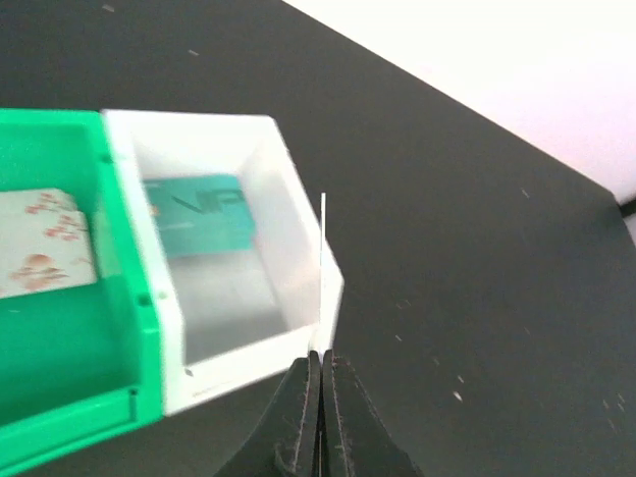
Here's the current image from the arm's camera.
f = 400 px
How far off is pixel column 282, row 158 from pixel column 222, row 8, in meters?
roughly 0.297 meters
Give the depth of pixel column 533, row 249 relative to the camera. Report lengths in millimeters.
Its depth is about 561 millimeters.
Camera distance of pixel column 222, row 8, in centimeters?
48.1 centimeters, roughly.
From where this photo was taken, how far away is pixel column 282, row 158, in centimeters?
Close to 30.0 centimeters.
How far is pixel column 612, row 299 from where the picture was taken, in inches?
Somewhere near 23.8 inches.
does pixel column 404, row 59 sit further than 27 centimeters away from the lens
yes
